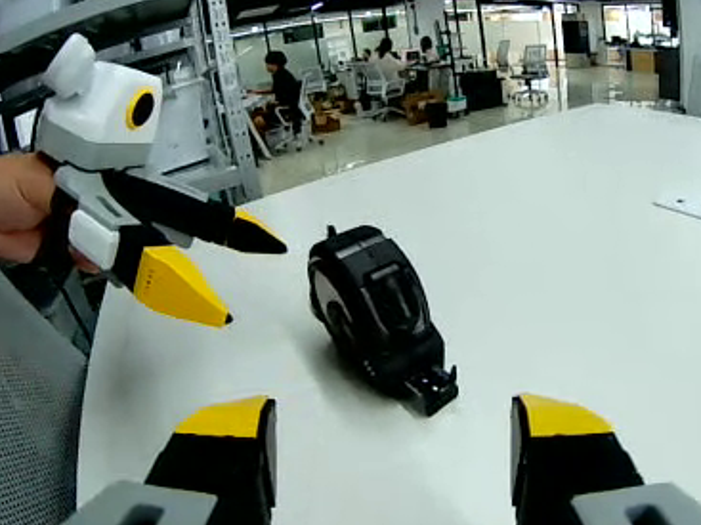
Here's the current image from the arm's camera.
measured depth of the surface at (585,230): 33.9 centimeters.
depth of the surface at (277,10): 465.5 centimeters.
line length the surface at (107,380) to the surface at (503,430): 29.0 centimeters.
